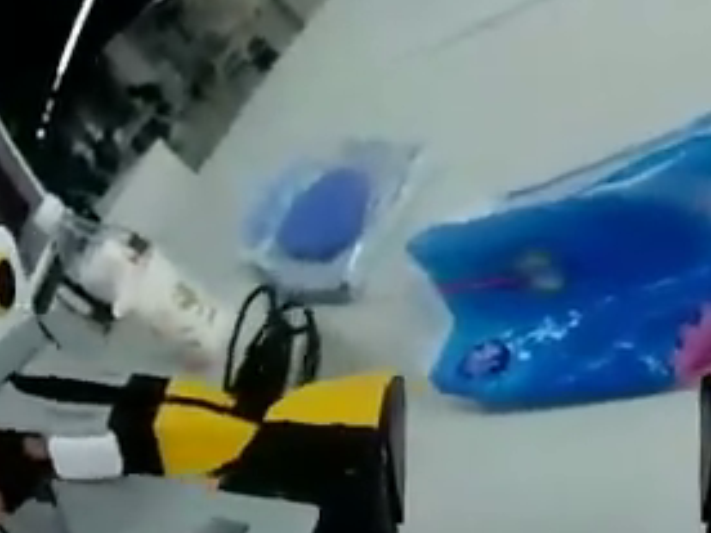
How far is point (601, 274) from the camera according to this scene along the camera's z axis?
180 mm

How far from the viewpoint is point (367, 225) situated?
0.324 metres

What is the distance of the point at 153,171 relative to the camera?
220.5 cm

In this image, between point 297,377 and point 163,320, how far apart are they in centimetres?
15.1

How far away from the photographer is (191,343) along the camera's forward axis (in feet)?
1.402

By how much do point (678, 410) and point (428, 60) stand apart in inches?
15.32

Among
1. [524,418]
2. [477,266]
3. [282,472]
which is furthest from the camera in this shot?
[477,266]

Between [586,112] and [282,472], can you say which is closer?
[282,472]

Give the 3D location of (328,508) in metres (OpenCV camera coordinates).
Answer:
(-0.007, 0.038, 0.080)

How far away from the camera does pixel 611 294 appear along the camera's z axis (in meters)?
0.177

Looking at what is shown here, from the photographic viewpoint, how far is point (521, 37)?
0.349m

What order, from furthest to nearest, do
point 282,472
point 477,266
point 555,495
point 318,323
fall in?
point 318,323
point 477,266
point 555,495
point 282,472

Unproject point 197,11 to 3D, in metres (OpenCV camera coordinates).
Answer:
(-1.630, -2.202, 4.595)

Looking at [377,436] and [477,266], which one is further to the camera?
[477,266]

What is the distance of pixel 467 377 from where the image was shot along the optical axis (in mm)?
207

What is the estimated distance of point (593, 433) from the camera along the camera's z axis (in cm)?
16.2

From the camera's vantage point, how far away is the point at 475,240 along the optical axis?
205 mm

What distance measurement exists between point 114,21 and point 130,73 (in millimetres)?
532

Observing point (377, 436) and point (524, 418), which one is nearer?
point (377, 436)

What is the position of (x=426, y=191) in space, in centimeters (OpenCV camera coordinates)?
(4.3, -4.5, 32.6)

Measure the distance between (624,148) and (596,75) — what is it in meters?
0.070

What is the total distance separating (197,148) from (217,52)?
893 millimetres

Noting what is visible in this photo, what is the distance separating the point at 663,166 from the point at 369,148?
0.262 metres
